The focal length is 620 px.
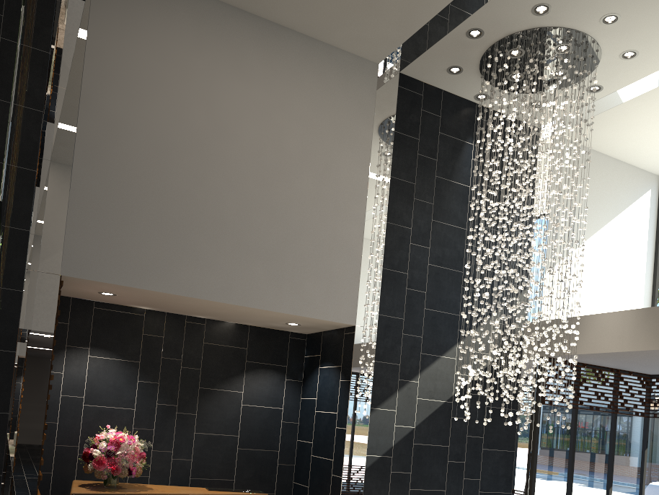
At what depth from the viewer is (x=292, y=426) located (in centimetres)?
797

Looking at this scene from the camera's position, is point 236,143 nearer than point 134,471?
No

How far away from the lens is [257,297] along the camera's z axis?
6728 mm

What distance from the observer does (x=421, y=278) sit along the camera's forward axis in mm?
7807

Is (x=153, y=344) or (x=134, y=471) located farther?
(x=153, y=344)

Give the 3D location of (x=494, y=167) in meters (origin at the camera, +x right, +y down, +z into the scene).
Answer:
(2.18, -1.02, 8.70)

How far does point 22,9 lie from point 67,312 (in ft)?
18.5

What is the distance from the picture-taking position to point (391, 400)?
727 cm

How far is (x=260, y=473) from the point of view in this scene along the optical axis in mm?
7629

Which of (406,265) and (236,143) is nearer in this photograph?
(236,143)

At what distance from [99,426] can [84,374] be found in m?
0.62

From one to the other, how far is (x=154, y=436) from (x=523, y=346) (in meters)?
4.33

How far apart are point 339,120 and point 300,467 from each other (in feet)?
14.0

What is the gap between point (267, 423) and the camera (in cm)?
782

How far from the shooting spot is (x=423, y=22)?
7.28m

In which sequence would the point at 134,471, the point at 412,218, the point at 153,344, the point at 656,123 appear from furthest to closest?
1. the point at 656,123
2. the point at 412,218
3. the point at 153,344
4. the point at 134,471

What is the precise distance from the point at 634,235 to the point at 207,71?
6778 mm

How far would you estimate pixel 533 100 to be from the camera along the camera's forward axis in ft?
23.3

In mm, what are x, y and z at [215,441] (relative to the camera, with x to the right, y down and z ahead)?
(-1432, 2383, 7447)

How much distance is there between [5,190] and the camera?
201cm

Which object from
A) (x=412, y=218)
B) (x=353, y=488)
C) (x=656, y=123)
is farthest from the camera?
(x=656, y=123)

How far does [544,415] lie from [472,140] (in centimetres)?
381

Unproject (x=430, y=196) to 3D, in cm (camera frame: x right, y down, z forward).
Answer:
(125, -60, 809)
